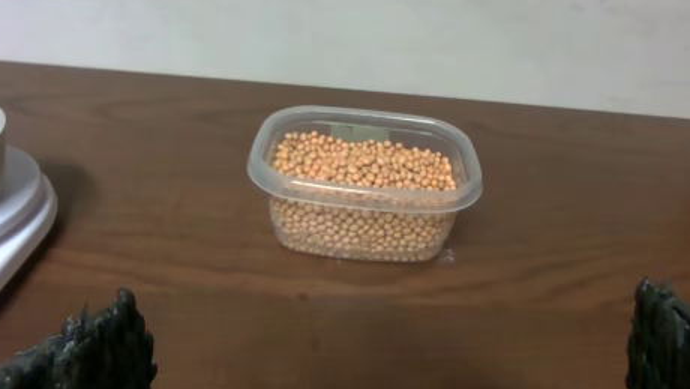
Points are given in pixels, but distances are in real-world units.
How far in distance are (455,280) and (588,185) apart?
21.3 centimetres

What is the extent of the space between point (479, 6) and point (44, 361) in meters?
0.574

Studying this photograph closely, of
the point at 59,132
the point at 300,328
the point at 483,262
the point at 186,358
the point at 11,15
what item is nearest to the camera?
the point at 186,358

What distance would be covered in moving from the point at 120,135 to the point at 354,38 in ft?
0.913

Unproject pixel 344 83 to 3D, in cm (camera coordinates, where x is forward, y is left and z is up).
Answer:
(60.7, 0.0, 14.0)

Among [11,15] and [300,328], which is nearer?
[300,328]

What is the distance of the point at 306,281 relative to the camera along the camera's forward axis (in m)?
0.337

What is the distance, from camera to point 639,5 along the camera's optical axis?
549 mm

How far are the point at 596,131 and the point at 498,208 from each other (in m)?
0.241

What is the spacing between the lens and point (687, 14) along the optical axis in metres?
0.554

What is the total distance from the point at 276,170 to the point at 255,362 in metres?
0.126

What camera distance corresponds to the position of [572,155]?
513mm

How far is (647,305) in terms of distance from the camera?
0.089 m

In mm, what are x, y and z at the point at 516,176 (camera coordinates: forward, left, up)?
(469, -170, 18)

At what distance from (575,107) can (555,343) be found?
0.421m

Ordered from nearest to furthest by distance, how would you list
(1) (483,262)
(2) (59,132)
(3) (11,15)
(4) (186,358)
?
(4) (186,358) < (1) (483,262) < (2) (59,132) < (3) (11,15)

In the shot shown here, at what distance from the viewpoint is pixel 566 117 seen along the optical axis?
596 millimetres

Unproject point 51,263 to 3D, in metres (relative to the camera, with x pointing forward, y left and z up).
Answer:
(0.340, 0.194, -0.046)

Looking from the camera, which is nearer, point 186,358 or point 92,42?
point 186,358

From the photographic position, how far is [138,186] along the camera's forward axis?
1.363 feet

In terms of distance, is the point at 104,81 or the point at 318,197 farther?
the point at 104,81

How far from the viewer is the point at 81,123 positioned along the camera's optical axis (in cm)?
49.7

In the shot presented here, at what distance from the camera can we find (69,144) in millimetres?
464
